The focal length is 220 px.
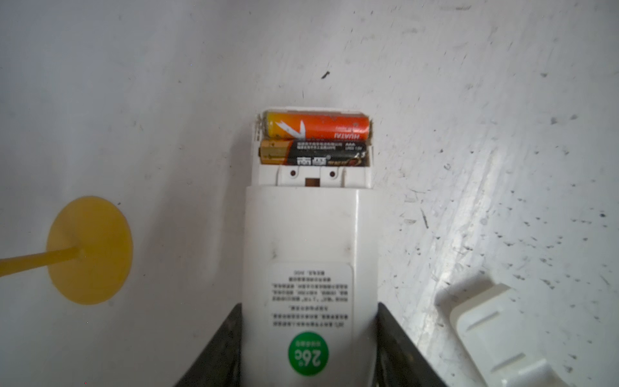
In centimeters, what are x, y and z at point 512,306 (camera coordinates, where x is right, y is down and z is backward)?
(11.4, 6.1, -12.1)

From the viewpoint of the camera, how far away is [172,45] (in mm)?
159

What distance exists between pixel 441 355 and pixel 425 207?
80 millimetres

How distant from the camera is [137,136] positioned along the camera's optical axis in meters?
0.16

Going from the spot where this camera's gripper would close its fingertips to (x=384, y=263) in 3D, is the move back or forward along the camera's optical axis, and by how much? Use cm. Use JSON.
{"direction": "forward", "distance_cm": 3.8}

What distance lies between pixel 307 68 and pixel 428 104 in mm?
78

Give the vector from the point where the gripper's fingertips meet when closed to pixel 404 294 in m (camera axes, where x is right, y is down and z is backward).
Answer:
(0.058, 0.008, -0.036)

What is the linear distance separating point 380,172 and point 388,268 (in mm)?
55

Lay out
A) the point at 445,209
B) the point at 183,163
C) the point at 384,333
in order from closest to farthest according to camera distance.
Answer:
the point at 384,333 → the point at 445,209 → the point at 183,163

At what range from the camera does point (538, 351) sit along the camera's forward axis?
11.8cm

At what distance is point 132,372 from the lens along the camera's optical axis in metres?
0.15

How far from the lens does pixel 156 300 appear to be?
0.15 metres

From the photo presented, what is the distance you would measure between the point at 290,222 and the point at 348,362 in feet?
0.17

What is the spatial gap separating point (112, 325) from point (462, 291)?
0.24 metres

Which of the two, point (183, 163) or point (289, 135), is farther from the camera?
point (183, 163)

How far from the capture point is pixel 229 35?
0.15 meters

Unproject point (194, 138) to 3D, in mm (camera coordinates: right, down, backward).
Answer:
(-81, -33, -154)

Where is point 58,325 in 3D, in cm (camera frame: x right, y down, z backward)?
(-19.1, 9.8, -16.5)

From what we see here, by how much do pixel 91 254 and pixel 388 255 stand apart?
21.0cm

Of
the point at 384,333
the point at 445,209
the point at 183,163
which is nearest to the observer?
the point at 384,333

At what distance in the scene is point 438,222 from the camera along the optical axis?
0.420 feet

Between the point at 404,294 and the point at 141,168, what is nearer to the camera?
the point at 404,294

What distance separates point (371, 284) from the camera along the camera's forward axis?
81 mm

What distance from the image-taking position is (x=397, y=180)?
0.433ft

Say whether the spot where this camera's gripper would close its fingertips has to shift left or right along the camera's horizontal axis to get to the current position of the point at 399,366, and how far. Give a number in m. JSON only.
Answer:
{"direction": "right", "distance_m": 0.029}

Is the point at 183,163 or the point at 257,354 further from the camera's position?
the point at 183,163

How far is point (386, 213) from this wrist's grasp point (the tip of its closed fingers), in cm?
7.2
